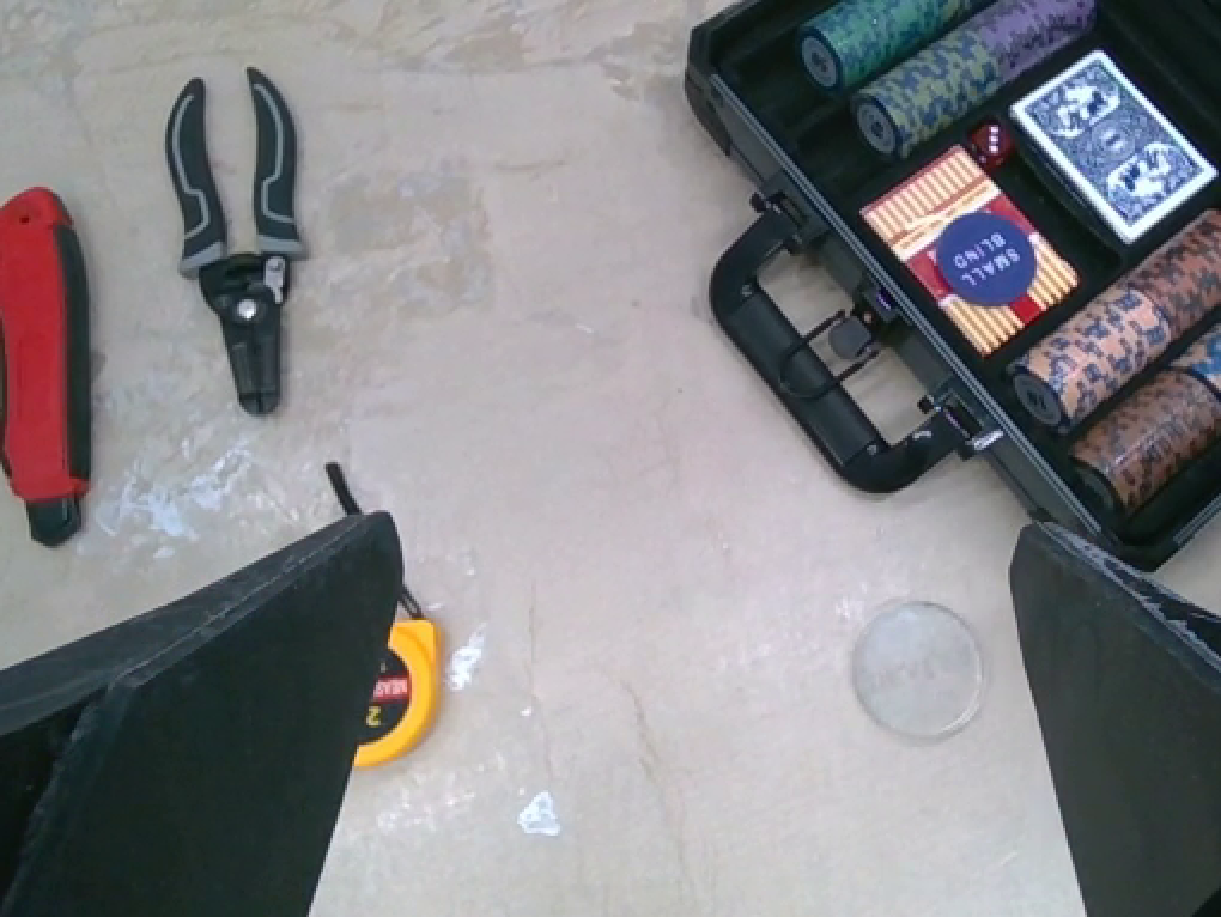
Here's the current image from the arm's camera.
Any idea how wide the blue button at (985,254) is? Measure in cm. 4.8 cm
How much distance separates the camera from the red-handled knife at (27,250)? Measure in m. 0.456 m
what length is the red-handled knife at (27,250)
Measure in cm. 15.8 cm
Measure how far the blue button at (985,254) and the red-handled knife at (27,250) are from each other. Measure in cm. 43.5 cm
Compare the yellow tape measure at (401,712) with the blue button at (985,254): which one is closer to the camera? The yellow tape measure
